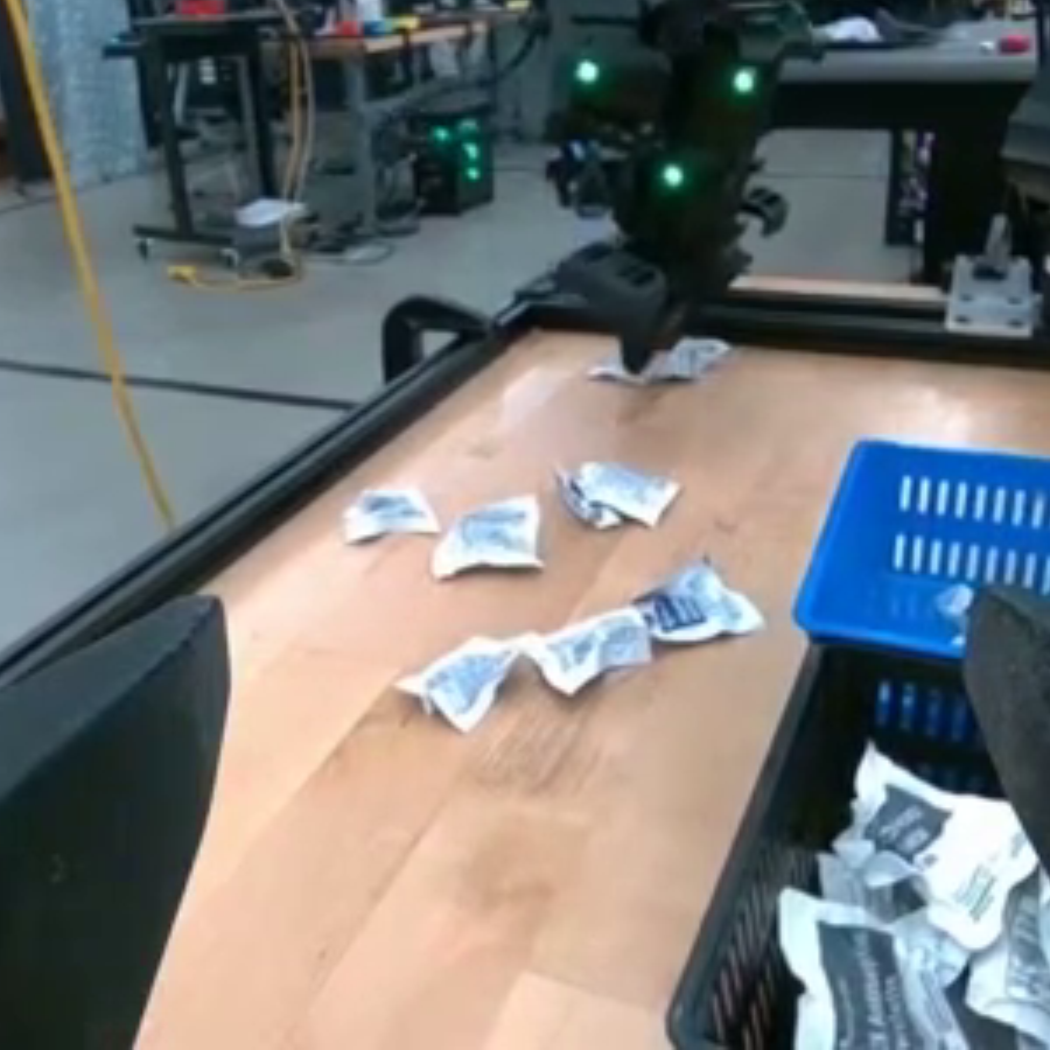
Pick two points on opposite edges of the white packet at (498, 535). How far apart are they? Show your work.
Actual size ≈ 4.4 cm
Opposite edges: (443, 540), (538, 532)
Size in pixels = √((538 - 443)² + (540 - 532)²) = 95 px
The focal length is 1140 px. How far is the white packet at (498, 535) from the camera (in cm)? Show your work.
Depth = focal length × actual size / size in pixels = 1140 × 4.4 / 95 = 52.8 cm
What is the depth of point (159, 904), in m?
0.090
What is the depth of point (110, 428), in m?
2.510
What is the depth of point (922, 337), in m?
0.732
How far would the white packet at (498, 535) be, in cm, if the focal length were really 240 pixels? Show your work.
Depth = focal length × actual size / size in pixels = 240 × 4.4 / 95 = 11.1 cm
